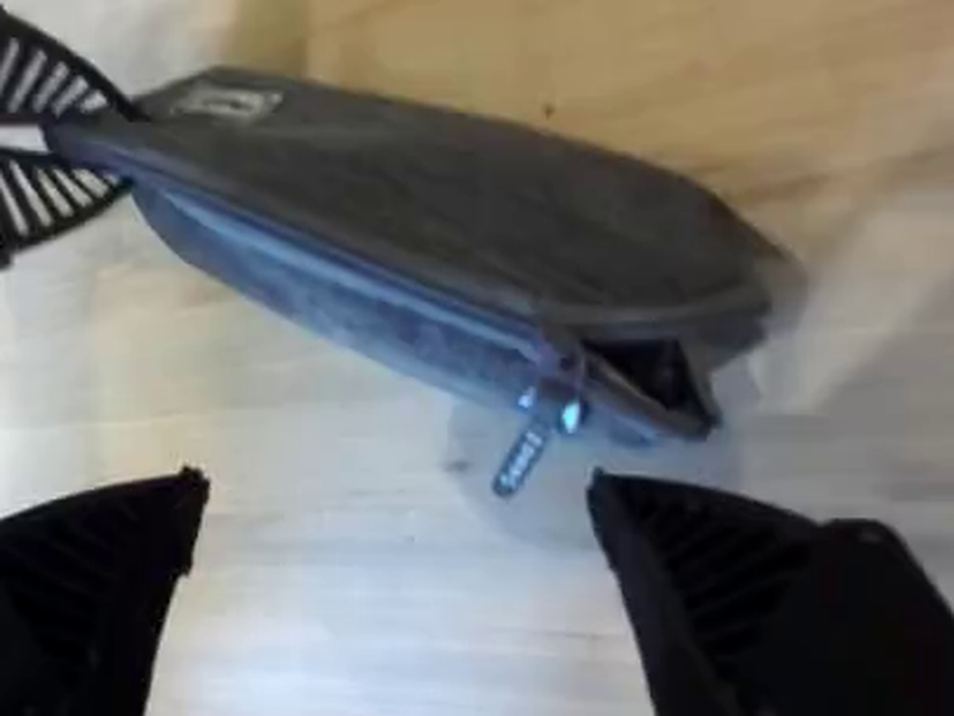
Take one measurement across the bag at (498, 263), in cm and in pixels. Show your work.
True span: about 20.7 cm
Edge pixels: (237, 68), (717, 428)
Span in pixels = sqrt((717 - 237)^2 + (428 - 68)^2) = 600 px
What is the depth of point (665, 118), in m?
0.263
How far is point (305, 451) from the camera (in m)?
0.352
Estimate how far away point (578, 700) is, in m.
0.307
